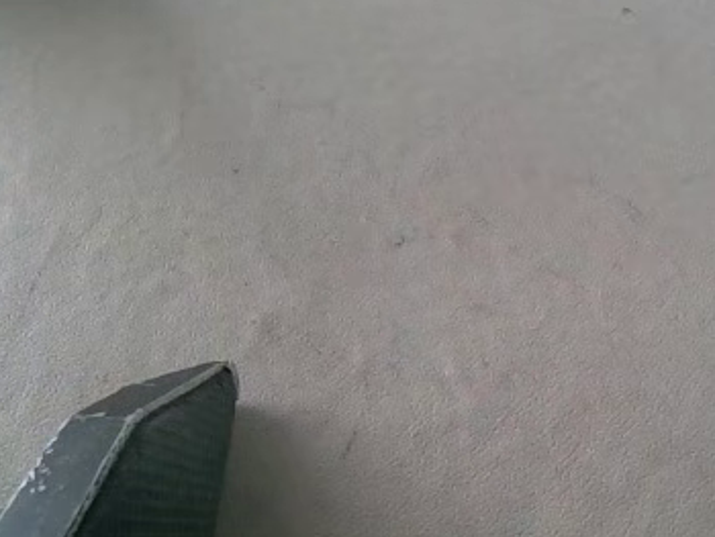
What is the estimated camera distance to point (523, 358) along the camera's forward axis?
0.374 ft

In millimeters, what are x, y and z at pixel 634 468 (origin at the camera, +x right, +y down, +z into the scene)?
(36, 26, 102)

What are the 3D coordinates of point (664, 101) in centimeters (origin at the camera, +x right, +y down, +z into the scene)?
(6.2, -3.4, 15.9)

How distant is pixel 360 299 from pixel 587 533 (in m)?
0.047

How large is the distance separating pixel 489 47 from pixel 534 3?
0.078 ft

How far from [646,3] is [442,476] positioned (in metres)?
0.135

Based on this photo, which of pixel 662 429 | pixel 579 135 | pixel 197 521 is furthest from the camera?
pixel 579 135

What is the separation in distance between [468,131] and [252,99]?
0.039 meters

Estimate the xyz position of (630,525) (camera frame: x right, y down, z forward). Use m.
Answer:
(0.034, 0.032, 0.096)

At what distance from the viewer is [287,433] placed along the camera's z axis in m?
0.105

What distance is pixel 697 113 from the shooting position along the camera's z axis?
6.19 inches

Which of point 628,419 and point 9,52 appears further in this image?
point 9,52

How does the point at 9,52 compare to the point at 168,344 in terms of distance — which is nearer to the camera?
the point at 168,344

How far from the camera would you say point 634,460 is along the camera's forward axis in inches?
4.03

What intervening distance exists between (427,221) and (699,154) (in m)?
0.057

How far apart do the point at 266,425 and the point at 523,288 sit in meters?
0.045

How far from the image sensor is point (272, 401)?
4.27 inches

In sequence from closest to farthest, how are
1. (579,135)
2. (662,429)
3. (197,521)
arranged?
(197,521)
(662,429)
(579,135)

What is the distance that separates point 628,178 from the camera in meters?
0.142

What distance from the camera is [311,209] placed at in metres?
0.133

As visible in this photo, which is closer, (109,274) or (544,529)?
(544,529)

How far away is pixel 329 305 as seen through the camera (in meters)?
0.120

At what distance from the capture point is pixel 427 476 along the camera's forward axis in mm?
101
